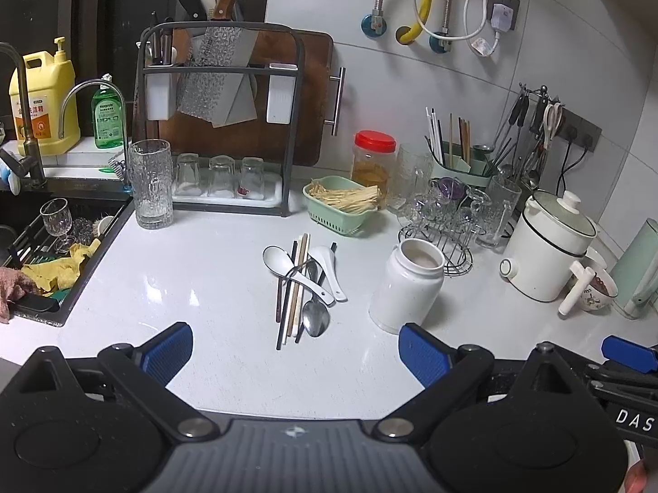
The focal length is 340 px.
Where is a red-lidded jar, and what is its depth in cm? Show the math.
Position in the image: (374, 150)
Endpoints: (352, 163), (392, 167)
Span in the image = sqrt((392 - 352)**2 + (167 - 163)**2) = 40 px
True span ~ 9.0 cm
Depth = focal length * true span / span in the image = 340 * 9.0 / 40 = 76.5 cm
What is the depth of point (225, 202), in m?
0.69
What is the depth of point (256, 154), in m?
0.72
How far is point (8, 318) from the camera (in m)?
0.39
